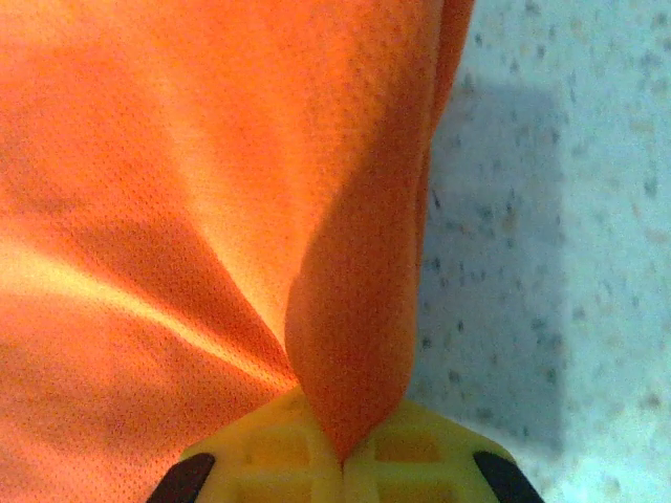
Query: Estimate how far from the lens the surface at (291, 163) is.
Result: 9.4 centimetres.
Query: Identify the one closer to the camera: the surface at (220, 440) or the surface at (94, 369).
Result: The surface at (220, 440).
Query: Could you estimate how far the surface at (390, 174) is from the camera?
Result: 8.7 centimetres.
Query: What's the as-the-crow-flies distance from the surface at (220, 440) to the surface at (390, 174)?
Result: 6.0 centimetres.
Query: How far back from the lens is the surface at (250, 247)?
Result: 9.7 centimetres.
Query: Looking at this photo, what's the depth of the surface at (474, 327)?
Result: 9.4 centimetres.
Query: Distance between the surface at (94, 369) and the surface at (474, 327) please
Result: 9.7 centimetres.
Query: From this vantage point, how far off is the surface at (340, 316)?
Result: 8.3 centimetres.
